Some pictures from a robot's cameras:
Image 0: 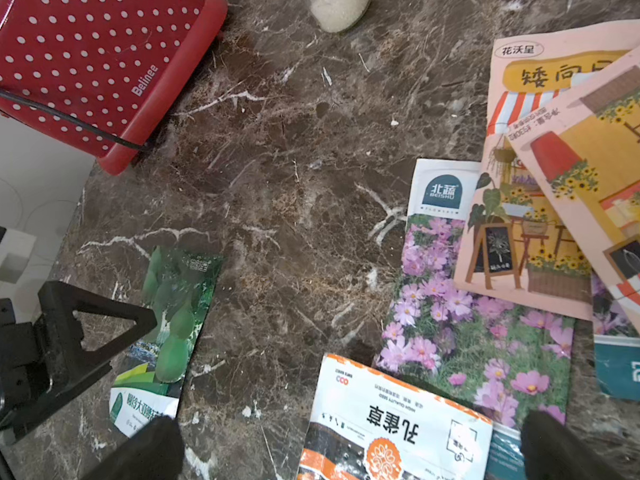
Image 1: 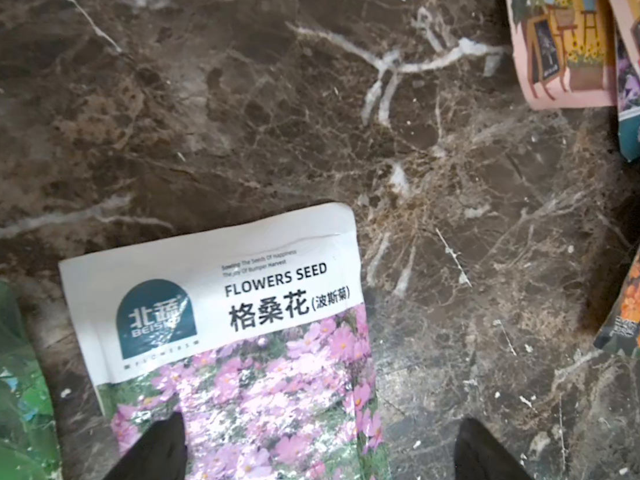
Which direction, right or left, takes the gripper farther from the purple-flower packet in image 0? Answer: left
